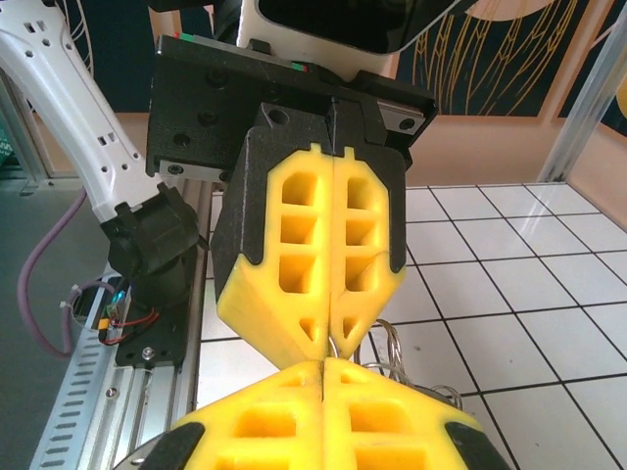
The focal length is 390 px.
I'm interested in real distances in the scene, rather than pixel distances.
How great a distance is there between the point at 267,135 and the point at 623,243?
752 millimetres

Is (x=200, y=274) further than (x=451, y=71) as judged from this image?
No

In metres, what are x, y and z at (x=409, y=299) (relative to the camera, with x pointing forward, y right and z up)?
(0.513, 0.128, -0.080)

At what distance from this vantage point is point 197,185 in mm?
683

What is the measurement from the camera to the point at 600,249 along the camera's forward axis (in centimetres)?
62.1

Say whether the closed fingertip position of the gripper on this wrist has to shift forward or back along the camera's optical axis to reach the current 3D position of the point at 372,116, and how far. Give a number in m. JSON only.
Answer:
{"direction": "forward", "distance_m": 0.032}

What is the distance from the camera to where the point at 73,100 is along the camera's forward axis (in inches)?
13.63

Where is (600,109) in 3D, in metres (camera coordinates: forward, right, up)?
(0.736, 0.551, 0.250)

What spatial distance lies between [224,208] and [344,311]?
51 mm

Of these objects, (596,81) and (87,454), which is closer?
(87,454)

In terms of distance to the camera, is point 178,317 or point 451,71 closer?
point 178,317

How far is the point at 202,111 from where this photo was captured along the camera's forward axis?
0.12 meters

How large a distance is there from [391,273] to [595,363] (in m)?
0.48

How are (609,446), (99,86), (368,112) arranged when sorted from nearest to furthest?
(368,112) → (609,446) → (99,86)

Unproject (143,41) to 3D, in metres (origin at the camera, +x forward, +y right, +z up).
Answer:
(0.578, -0.256, 0.298)

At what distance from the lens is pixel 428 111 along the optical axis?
15.0cm

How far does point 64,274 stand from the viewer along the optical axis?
0.51m

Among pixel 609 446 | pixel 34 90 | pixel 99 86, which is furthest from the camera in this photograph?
pixel 99 86

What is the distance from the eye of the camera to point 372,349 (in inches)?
17.72

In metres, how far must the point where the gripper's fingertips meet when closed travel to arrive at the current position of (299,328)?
0.01

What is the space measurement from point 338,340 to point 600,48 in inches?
33.82

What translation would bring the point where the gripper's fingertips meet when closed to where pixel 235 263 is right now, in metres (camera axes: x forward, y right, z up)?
(0.008, -0.022, 0.028)

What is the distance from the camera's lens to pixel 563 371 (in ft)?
1.45

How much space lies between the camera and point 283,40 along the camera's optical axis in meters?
0.12

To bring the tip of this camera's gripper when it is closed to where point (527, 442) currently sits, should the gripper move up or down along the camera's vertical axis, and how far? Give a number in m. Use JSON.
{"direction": "down", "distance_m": 0.166}

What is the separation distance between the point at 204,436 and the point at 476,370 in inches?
17.41

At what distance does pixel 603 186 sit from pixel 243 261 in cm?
88.1
